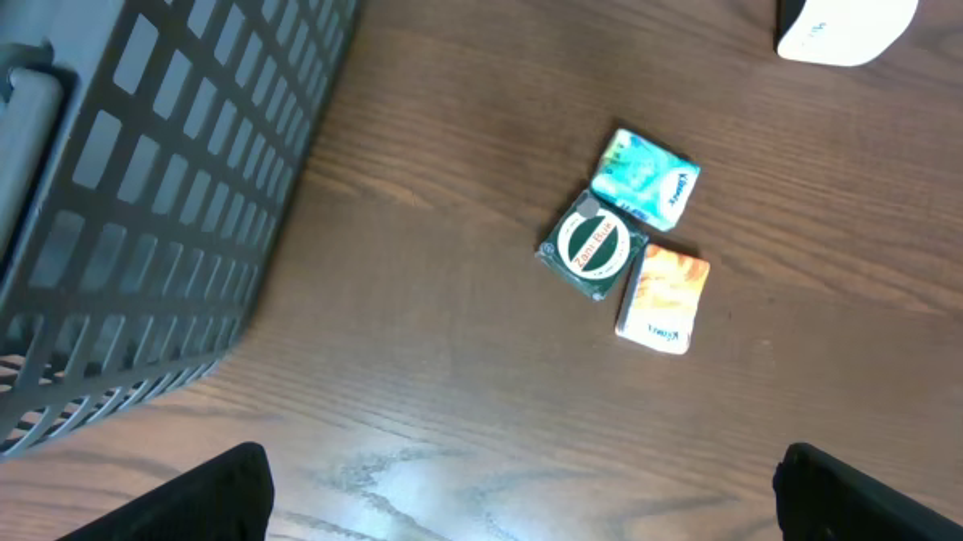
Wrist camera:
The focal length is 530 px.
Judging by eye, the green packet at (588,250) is 400 millimeters from the camera.
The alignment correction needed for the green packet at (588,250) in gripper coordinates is 53 millimeters right and 76 millimeters down.
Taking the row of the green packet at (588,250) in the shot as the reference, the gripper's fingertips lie below it.
